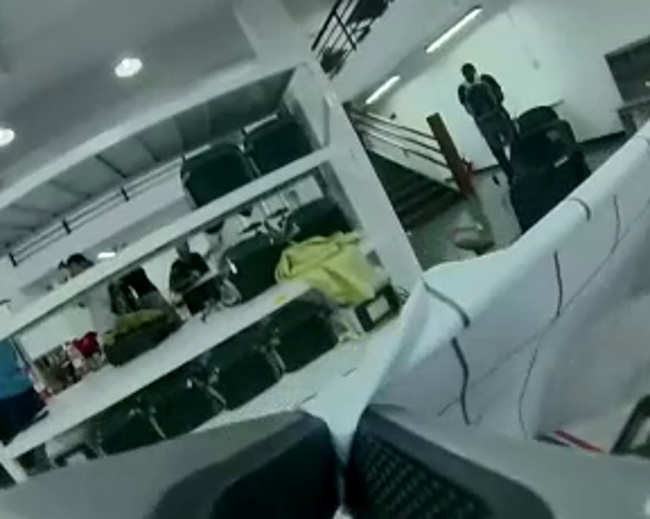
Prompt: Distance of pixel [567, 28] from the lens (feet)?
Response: about 9.5 ft

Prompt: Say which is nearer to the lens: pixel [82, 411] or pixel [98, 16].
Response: pixel [82, 411]

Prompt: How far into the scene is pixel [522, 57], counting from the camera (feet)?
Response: about 11.8 ft

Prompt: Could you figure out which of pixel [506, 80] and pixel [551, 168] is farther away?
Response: pixel [506, 80]

